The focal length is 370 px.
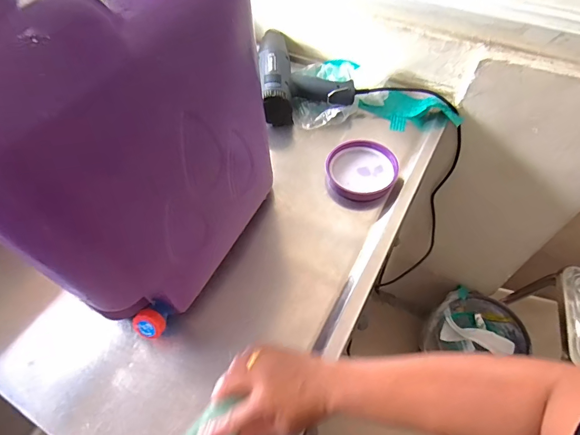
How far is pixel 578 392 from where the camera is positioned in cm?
28.3

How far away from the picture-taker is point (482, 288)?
3.692 feet

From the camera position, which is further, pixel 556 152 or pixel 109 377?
pixel 556 152

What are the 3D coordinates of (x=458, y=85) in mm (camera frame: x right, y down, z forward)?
(319, -251, 707)

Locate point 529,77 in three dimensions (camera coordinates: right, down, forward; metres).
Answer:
(0.394, -0.230, 0.613)

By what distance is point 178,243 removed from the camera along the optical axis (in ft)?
1.340

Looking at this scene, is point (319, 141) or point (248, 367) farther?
point (319, 141)

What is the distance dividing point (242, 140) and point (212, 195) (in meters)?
0.077

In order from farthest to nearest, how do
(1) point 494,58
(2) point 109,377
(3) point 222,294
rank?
(1) point 494,58, (3) point 222,294, (2) point 109,377

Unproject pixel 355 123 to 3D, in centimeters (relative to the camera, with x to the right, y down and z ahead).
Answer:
(12.9, -18.6, 73.9)

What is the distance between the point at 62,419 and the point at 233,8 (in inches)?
19.83

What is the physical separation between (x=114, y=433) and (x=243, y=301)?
8.76 inches

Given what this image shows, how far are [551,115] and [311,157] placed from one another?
0.419 metres

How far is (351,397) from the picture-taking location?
1.230 ft

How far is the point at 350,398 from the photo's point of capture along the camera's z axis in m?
0.375

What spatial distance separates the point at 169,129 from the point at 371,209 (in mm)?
365

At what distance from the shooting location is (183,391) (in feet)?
1.520

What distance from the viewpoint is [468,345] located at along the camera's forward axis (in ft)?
3.388

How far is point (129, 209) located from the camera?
0.323 m

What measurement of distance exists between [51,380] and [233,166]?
1.169 ft

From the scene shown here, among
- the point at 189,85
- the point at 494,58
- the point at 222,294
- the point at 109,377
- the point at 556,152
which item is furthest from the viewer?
the point at 556,152

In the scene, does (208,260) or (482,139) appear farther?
(482,139)

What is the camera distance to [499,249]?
0.975m
